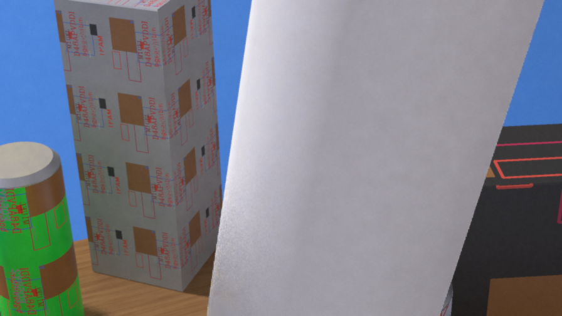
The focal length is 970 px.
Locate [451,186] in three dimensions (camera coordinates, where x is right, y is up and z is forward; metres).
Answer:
(0.050, -0.008, 0.283)

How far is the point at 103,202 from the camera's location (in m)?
0.678

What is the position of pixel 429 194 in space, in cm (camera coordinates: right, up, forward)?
(4.3, -1.1, 28.1)

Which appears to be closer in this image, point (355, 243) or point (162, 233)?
point (355, 243)

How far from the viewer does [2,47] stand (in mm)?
1090

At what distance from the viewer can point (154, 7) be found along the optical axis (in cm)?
59.0

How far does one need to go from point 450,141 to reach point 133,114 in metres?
0.387

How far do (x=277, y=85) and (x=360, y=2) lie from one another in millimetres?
40

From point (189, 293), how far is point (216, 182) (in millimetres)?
83

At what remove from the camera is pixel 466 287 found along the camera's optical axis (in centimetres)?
53.7

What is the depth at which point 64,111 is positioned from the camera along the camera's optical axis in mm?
947

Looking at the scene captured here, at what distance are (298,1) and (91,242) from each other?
1.567 ft

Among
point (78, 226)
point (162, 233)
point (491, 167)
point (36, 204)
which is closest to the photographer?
point (491, 167)

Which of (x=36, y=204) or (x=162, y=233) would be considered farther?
(x=162, y=233)

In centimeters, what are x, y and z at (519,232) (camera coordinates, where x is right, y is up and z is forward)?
(12.8, -4.0, 52.1)

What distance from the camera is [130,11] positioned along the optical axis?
1.948ft

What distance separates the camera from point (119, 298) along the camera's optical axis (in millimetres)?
687

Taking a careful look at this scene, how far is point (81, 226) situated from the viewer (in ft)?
2.526

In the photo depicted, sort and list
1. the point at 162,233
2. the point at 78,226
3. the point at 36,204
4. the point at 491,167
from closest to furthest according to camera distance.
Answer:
the point at 491,167 → the point at 36,204 → the point at 162,233 → the point at 78,226

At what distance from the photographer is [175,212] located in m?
0.658

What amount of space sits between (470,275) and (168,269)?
239 mm

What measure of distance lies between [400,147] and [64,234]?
383mm
